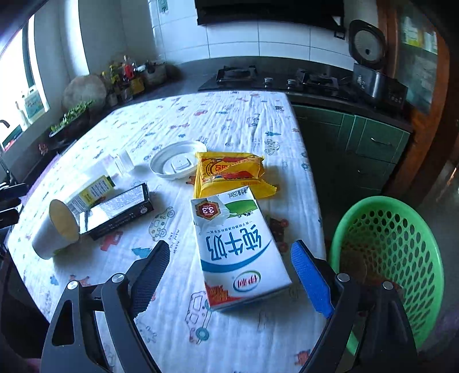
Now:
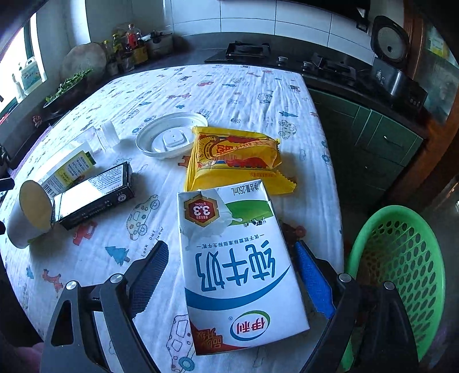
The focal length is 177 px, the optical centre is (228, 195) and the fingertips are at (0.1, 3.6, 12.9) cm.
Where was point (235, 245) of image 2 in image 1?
[232, 229]
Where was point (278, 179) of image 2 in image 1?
[262, 185]
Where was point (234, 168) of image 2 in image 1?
[229, 180]
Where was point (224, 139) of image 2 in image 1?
[220, 160]
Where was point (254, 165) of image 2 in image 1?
[243, 176]
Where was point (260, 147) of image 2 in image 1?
[247, 163]
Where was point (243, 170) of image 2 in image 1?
[236, 181]
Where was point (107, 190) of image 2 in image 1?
[130, 205]
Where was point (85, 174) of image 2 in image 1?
[106, 195]
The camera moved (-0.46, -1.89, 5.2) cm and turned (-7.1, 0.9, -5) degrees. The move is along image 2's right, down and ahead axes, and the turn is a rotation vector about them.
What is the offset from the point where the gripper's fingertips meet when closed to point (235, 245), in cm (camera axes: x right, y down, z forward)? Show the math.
Match in image 1: (232, 229)
Lens distortion: small
With the camera's turn undone = (232, 229) rotated by (7.1, -0.9, 5) degrees = (227, 207)
Parallax in y = 207 - 245 = -38 px
Pixels from centre = 207 - 195 = 12 px
Depth = (focal length · move down - pixels from centre · move ahead) / parallax = (177 · (-1.89) - 12 · 5.2) / (-38) = (-334.53 - 62.4) / (-38) = -396.93 / (-38) = 10.4 cm
Right of the camera = (x - centre x) · depth / focal length = (235 - 228) · 10.4 / 177 = 0.4 cm
Down from the camera = (y - centre y) · depth / focal length = (245 - 195) · 10.4 / 177 = 2.9 cm
From the fingertips = (right, down, depth) - fingertips = (0.4, 2.9, 10.4) - (0.1, 3.6, 12.9) = (0.3, -0.7, -2.5) cm
Is that point where the fingertips would close? maybe
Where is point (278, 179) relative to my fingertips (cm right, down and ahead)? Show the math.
Match in image 1: (262, 185)
Lens distortion: too large to triangulate
Depth ≈ 14.6 cm
Right of the camera ≈ 4.3 cm
Down from the camera ≈ -1.4 cm
From the fingertips = (right, down, depth) - fingertips = (4.3, -1.4, 14.6) - (0.1, 3.6, 12.9) = (4.2, -5.0, 1.7) cm
Is that point where the fingertips would close? no
